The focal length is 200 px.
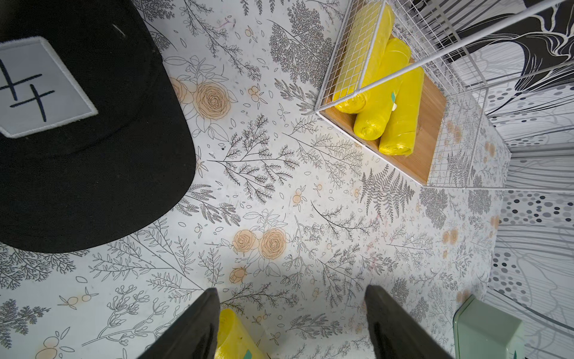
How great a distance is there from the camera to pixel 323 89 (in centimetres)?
29.7

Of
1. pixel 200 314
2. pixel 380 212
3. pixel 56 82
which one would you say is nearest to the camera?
pixel 200 314

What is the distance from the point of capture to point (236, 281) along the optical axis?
24.9cm

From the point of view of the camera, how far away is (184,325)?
73mm

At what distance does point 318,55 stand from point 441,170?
15.06 inches

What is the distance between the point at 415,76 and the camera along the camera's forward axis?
32.4cm

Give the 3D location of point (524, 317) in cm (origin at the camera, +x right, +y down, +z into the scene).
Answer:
(68.6, 37.4, 58.9)

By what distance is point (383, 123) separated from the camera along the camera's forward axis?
284 mm

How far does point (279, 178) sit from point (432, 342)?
0.22 meters

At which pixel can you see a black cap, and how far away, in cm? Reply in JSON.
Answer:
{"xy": [93, 156], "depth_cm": 16.2}

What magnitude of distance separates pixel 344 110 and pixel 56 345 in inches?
15.20

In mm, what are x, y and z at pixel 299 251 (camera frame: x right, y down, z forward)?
(13, 95, 291)

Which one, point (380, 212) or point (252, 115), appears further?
point (380, 212)

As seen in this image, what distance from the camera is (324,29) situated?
0.984 feet

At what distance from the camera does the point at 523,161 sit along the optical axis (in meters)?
0.69

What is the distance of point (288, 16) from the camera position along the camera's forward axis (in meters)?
0.27

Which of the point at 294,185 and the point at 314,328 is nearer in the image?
the point at 294,185

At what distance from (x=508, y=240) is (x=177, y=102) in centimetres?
98.3
